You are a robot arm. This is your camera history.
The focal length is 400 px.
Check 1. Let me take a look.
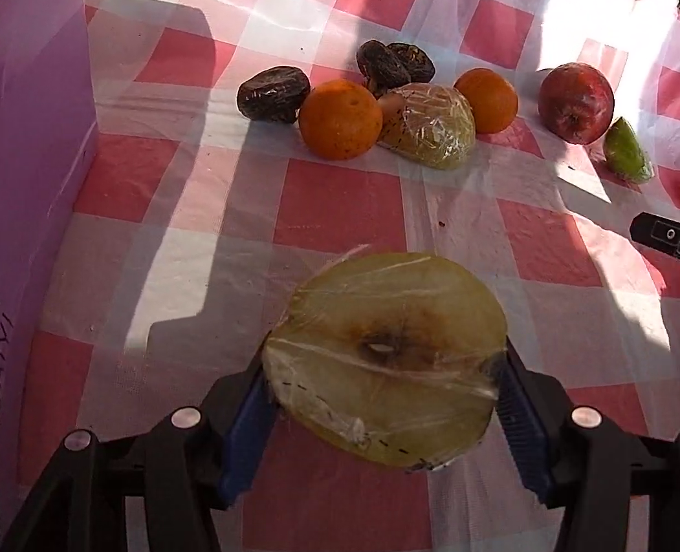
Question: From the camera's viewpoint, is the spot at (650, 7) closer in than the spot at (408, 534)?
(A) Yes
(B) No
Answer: B

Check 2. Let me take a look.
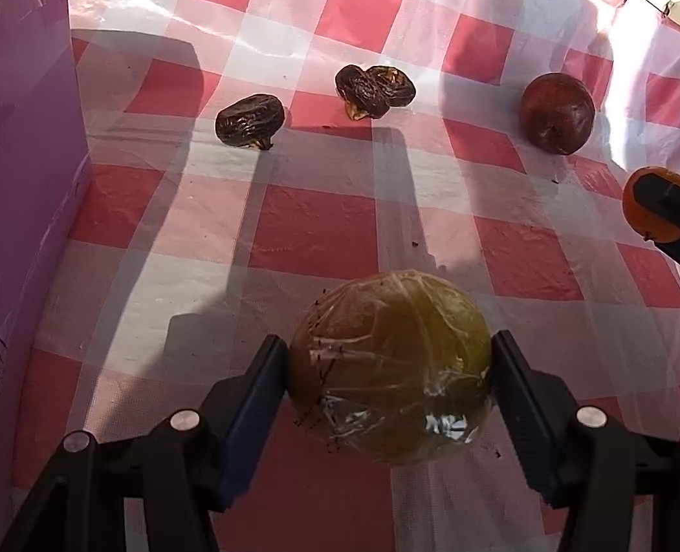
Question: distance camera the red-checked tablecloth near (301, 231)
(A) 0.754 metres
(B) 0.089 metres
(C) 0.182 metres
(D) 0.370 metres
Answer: C

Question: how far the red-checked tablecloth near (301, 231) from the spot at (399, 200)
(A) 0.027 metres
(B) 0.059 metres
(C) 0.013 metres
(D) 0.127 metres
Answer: B

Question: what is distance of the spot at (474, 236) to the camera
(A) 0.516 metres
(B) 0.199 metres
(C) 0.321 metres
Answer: B

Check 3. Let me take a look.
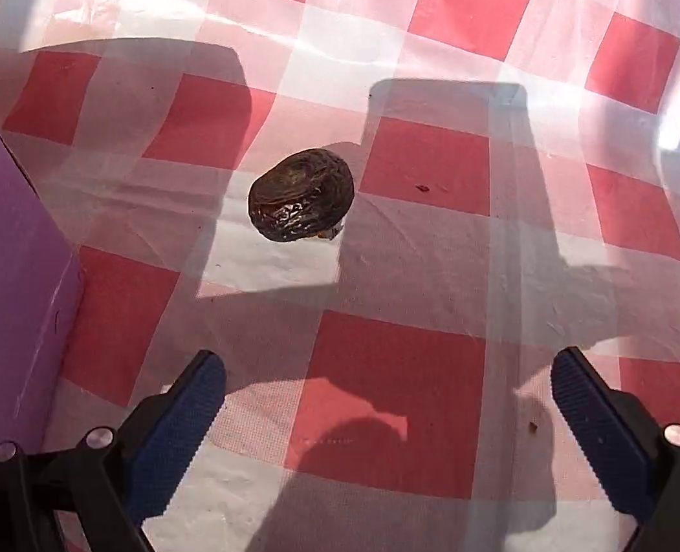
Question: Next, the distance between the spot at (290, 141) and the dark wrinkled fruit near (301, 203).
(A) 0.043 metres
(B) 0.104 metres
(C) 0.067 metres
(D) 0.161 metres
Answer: C

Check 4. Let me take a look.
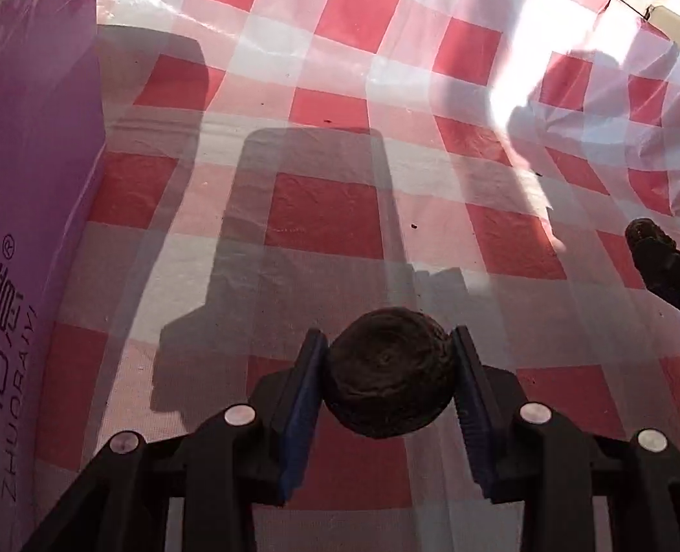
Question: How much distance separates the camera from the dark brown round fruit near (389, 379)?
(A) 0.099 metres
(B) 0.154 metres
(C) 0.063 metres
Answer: A

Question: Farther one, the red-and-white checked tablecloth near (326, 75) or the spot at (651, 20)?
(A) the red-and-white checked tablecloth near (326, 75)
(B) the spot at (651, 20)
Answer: B

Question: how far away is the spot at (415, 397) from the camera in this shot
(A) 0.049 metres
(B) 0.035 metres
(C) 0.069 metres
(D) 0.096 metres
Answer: D

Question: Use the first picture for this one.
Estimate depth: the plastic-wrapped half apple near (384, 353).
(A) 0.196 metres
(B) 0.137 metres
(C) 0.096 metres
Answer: C

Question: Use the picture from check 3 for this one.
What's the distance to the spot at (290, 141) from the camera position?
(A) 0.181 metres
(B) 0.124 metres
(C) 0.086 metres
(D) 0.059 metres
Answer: A

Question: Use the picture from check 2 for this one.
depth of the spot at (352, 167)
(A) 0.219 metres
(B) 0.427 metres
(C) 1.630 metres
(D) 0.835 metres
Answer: A

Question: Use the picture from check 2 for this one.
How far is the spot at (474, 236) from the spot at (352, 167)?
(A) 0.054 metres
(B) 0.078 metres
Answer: B

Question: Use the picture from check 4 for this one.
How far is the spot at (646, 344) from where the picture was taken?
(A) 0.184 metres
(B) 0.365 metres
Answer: A

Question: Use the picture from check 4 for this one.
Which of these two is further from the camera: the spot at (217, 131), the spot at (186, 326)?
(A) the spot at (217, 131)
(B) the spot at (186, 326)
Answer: A

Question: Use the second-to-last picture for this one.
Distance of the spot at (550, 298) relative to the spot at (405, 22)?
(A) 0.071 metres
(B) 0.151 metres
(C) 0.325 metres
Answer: B

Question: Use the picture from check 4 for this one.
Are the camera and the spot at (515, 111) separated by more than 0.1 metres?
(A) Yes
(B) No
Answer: A

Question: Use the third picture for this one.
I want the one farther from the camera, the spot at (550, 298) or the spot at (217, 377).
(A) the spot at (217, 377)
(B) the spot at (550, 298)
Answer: B

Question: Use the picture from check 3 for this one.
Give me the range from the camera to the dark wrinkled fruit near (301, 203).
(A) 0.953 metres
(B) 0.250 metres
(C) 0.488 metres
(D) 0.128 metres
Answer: D

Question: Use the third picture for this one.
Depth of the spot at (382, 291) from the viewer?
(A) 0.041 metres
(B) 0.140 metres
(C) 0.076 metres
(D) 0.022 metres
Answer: B

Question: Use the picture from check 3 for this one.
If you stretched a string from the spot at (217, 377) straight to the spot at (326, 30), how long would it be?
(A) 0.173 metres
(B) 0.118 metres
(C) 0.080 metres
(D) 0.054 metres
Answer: A

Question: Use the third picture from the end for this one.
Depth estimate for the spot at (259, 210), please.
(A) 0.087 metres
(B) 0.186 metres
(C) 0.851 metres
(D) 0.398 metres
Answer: B

